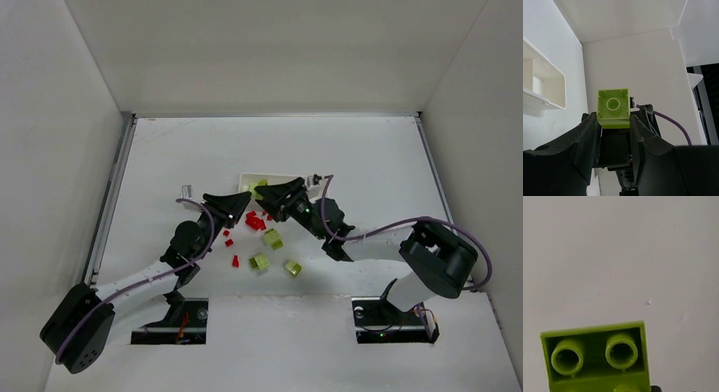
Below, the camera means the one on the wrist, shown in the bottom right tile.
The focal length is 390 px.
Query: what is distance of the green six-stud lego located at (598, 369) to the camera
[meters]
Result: 0.131 m
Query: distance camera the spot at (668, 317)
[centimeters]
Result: 69.1 cm
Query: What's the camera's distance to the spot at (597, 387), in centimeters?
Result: 12.7 cm
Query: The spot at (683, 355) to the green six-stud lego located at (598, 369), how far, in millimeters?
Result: 576 mm
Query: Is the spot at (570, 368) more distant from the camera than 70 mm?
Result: Yes
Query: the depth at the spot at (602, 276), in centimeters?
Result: 69.4 cm
